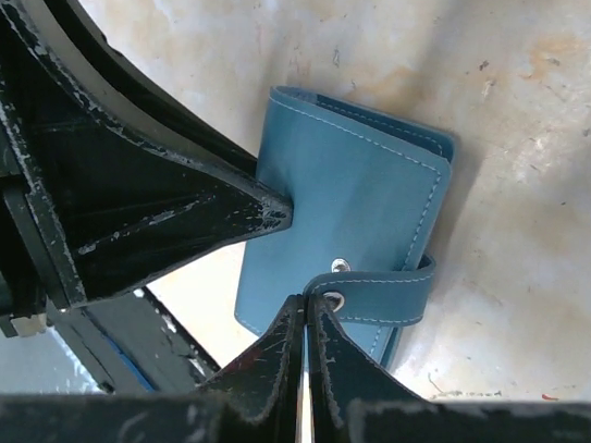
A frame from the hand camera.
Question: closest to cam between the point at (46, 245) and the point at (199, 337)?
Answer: The point at (46, 245).

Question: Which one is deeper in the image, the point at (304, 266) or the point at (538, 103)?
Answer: The point at (304, 266).

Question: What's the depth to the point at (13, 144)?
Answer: About 4.5 in.

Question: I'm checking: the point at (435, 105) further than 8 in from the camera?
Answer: No.

